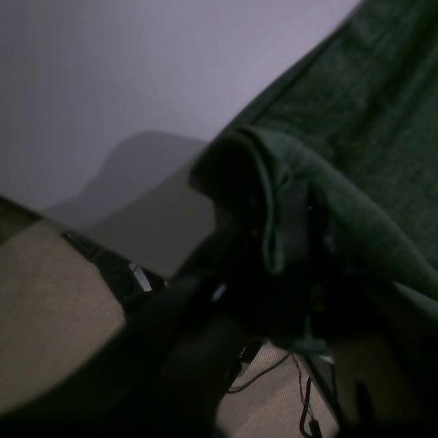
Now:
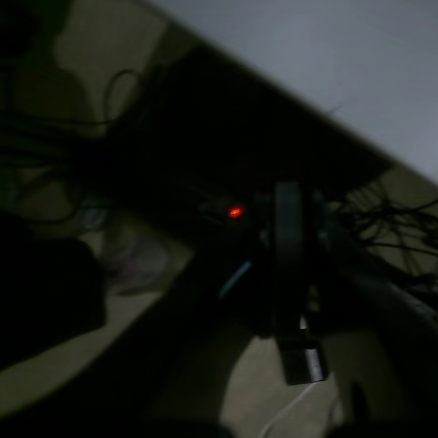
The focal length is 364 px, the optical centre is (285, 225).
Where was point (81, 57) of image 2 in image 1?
out of view
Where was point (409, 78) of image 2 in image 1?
[55, 132]
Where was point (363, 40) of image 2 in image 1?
out of view
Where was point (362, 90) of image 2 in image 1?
out of view
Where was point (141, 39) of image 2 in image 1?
out of view
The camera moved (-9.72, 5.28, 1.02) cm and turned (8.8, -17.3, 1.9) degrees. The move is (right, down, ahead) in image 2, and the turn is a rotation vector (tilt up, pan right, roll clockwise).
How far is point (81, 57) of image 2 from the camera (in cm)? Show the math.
In image 1: out of view, so can't triangulate
Depth by eye ≈ 90.2 cm
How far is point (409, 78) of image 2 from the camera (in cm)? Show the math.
In image 1: (55, 132)
Lens distortion: small
Without the rotation = (55, 132) rotated by (-8.8, 17.3, -1.9) degrees = (189, 203)
Parallax in x = 189 - 409 = -220 px
Pixels from centre = 189 - 285 = -96 px
Depth = (focal length × move right - pixels from centre × move ahead) / parallax = (364 × (-9.72) - (-96) × 1.02) / (-220) = (-3538.08 - (-97.92)) / (-220) = -3440.16 / (-220) = 15.6 cm
